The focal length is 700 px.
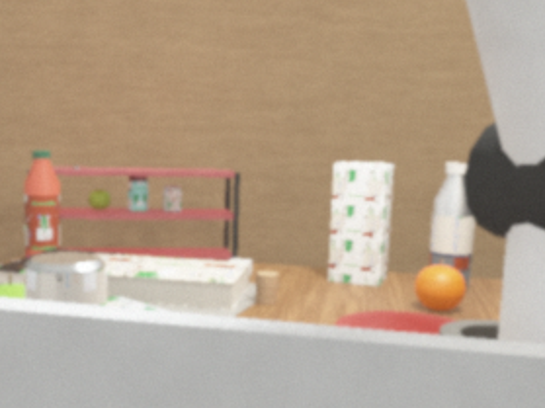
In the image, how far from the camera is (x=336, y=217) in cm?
104.1

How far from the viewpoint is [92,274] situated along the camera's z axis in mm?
438

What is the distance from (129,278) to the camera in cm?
86.6

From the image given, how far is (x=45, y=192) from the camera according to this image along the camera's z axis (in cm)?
111.8

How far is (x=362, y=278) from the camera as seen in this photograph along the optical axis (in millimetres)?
1038

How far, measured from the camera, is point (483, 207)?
1.499ft

